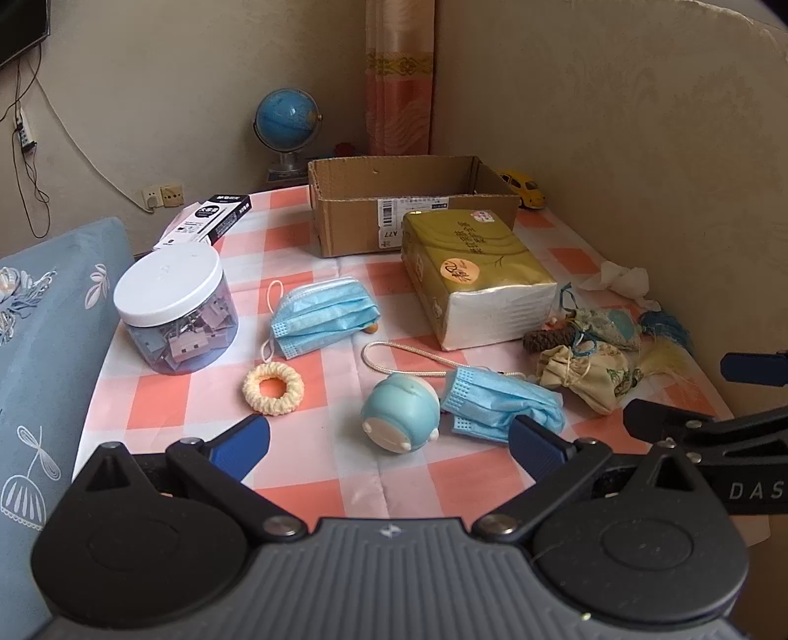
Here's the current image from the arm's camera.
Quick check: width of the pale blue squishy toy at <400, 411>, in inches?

1.9 in

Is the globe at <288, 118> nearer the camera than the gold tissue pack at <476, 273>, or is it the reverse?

The gold tissue pack

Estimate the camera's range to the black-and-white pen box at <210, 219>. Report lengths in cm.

42.3 cm

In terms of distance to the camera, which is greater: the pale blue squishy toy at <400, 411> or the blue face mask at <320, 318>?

The blue face mask

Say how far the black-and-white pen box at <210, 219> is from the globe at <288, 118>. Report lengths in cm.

72.5 cm

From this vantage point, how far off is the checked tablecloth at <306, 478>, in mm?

211 mm

